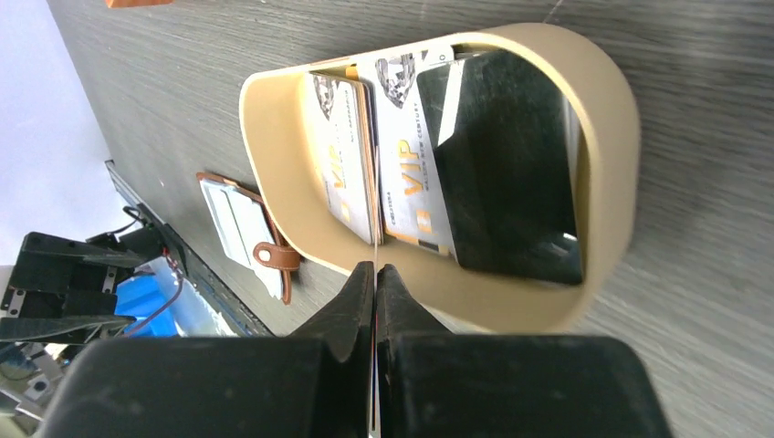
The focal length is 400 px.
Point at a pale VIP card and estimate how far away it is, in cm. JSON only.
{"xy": [331, 109], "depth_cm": 19.9}
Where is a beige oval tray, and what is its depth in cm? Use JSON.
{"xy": [504, 303], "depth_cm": 15.0}
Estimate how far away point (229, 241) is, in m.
0.425
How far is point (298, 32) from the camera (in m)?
0.220
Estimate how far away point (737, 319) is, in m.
0.123
